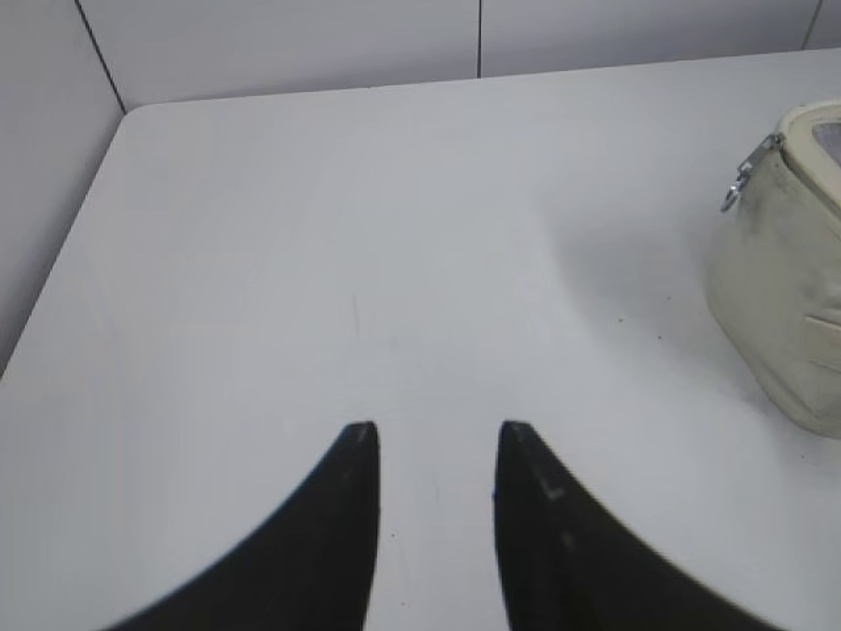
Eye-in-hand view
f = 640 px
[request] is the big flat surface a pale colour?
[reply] yes, it's pale
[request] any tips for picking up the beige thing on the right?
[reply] grip it gently by an edge
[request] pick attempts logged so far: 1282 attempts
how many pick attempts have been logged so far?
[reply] 1282 pick attempts have been logged so far.
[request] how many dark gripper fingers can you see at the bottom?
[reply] two
[request] Is the bag located at (789, 291) to your left, gripper-wise?
[reply] no
